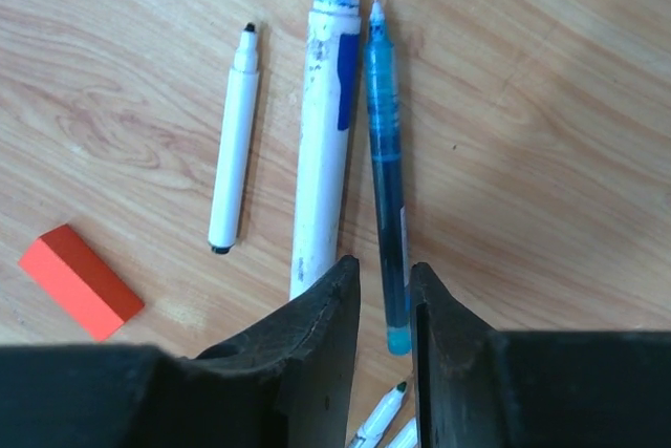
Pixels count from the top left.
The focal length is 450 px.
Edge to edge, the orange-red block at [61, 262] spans one inch.
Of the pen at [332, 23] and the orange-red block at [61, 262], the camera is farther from the orange-red block.
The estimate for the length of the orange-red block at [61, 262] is two inches.
